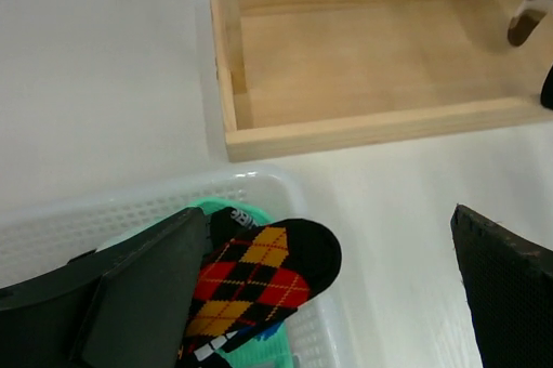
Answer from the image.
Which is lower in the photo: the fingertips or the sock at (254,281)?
The sock at (254,281) is lower in the photo.

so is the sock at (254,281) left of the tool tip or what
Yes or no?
yes

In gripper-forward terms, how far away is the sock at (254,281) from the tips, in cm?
Counting only the direction the gripper points, the sock at (254,281) is ahead of the jaw tips by 6.9 cm.

